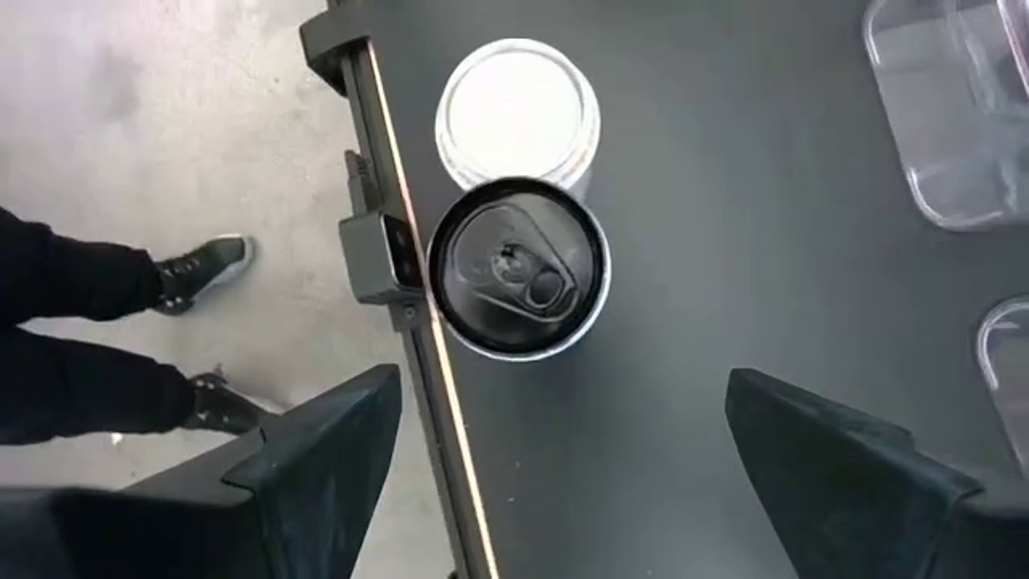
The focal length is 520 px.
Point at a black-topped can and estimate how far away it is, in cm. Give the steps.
Position in the image: (520, 254)
Edges: (519, 179), (519, 361)
Size in the image = 361 - 179 = 182 px
Real size ≈ 5.4 cm
Distance from the camera = focal length * real size / size in the image = 520 * 5.4 / 182 = 15.4 cm
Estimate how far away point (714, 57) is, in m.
0.315
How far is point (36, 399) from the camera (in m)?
0.746
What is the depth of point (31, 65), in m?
1.346
